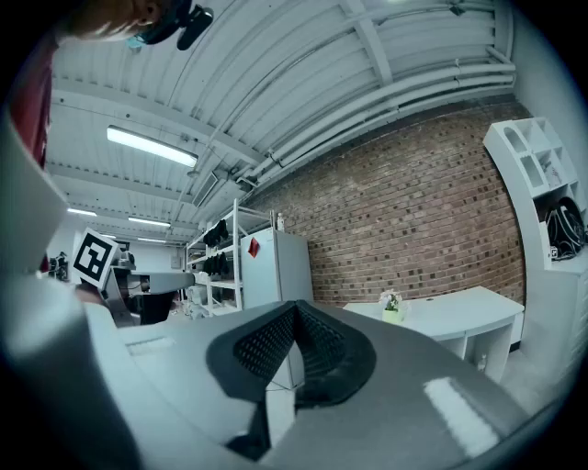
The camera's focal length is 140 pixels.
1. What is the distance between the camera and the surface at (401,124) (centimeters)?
101.2cm
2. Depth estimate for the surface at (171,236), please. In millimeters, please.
4677mm
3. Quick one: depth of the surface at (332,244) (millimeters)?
1402mm
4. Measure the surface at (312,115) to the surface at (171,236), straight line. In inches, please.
257.5in
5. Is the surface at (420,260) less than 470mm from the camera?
no
